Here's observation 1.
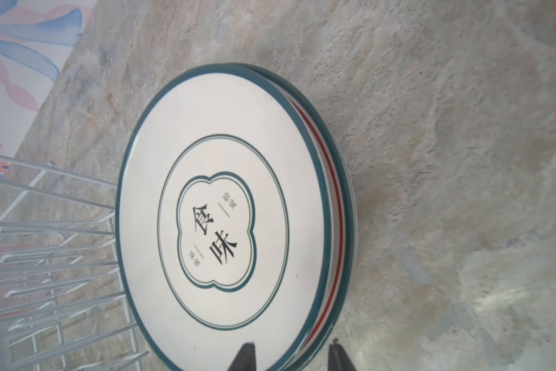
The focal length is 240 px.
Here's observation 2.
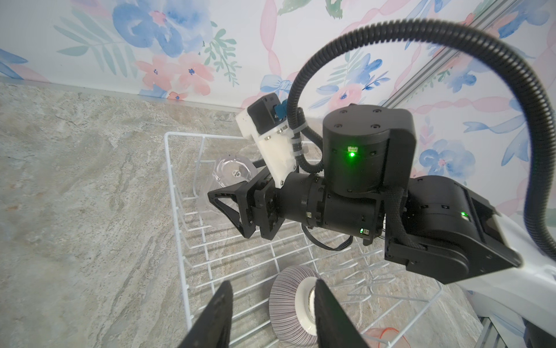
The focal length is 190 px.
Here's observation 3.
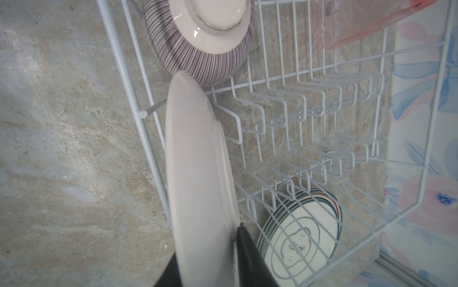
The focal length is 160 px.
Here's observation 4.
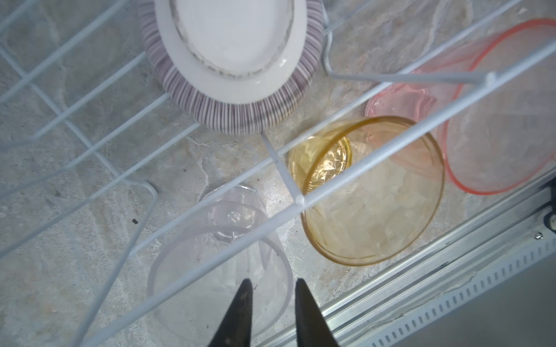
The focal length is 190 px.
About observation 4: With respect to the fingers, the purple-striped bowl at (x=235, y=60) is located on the left.
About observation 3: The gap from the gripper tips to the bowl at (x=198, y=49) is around 5.0 inches.
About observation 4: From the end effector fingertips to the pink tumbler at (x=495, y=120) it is 11.1 inches.
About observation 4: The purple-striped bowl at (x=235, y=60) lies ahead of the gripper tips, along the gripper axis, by 1.4 inches.
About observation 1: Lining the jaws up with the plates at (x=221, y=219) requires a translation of 1.7 inches left and 0.6 inches up.
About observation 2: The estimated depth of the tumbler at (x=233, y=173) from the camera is 11.0 inches.
